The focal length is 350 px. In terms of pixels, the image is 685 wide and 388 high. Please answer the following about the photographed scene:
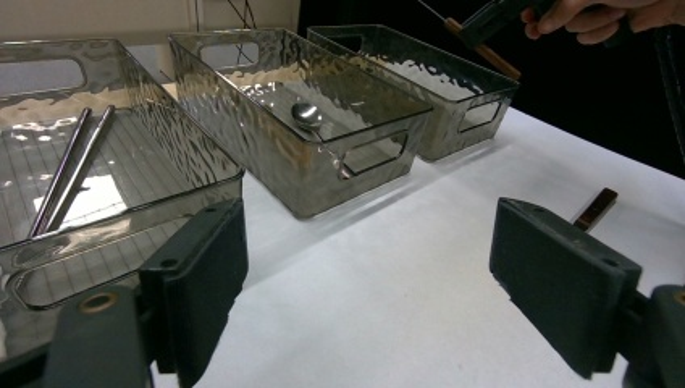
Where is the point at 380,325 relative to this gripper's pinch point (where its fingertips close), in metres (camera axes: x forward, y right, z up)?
(0.117, 0.015, -0.080)

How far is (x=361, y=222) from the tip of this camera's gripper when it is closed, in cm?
19.4

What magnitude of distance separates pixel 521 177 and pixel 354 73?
23.0 centimetres

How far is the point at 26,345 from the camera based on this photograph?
176 mm

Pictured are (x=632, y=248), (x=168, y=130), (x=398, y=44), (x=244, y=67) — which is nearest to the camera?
(x=168, y=130)

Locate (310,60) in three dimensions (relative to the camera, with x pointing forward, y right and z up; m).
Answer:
(0.450, -0.038, 0.171)

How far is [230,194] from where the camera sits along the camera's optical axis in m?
0.209

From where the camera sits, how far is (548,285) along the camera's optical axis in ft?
0.249

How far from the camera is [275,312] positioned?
225 millimetres

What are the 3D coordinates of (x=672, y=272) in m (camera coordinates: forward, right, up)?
(0.320, 0.306, -0.073)

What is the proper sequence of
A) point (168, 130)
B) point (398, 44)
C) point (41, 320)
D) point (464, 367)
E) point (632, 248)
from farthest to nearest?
point (398, 44), point (632, 248), point (168, 130), point (464, 367), point (41, 320)

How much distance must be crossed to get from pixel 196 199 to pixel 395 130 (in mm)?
178

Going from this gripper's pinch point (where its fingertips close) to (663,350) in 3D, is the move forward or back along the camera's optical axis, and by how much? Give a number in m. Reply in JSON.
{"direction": "back", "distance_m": 0.058}

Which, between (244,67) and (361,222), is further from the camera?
(244,67)

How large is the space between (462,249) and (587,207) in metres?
0.187

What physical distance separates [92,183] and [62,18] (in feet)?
3.336

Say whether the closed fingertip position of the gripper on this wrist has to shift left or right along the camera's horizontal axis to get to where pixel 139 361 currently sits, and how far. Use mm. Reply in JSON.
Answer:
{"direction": "left", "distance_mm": 39}

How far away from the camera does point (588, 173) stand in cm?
44.6

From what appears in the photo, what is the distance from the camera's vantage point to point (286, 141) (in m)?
0.265

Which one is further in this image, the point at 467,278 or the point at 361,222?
the point at 361,222

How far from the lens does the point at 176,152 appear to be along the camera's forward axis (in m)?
0.302

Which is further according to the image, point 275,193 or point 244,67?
point 244,67

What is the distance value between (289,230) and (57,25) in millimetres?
1131

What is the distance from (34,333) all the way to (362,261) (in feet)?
0.647

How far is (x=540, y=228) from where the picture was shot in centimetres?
7.8

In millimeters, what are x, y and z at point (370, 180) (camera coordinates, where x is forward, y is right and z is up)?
(330, 28, 12)

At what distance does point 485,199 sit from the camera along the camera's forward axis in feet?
1.190
